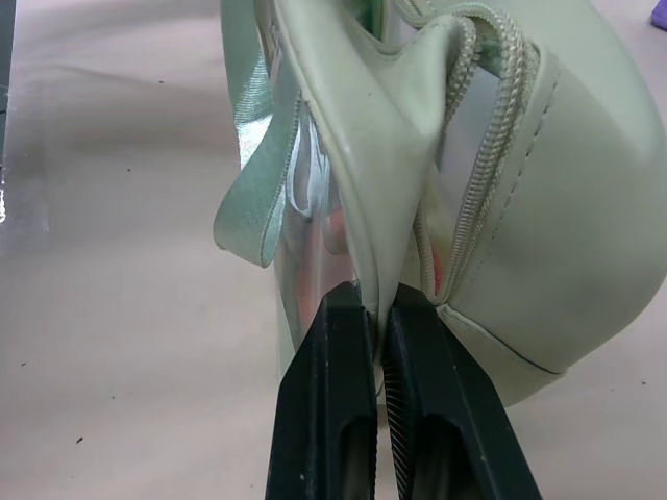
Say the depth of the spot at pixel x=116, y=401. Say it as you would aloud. Nineteen centimetres
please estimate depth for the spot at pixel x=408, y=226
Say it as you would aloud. Eight centimetres
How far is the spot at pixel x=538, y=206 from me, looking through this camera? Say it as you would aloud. Eight centimetres
